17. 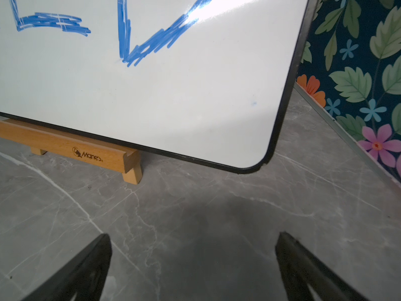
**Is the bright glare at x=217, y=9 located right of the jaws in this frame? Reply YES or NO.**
YES

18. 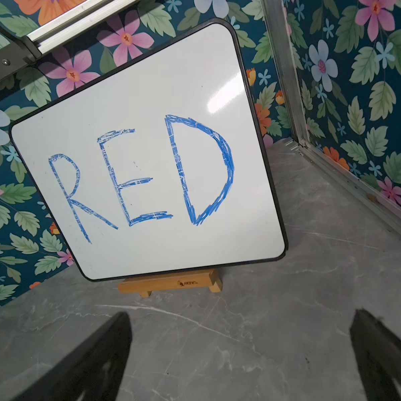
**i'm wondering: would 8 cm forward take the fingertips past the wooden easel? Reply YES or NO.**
NO

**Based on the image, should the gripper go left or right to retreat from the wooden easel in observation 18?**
right

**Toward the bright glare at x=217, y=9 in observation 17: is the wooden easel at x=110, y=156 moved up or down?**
up

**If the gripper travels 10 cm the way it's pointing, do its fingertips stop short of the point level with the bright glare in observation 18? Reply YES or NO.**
YES

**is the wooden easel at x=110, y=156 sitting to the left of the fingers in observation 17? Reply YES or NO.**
YES

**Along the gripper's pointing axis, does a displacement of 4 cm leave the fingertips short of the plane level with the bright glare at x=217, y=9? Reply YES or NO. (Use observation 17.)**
YES

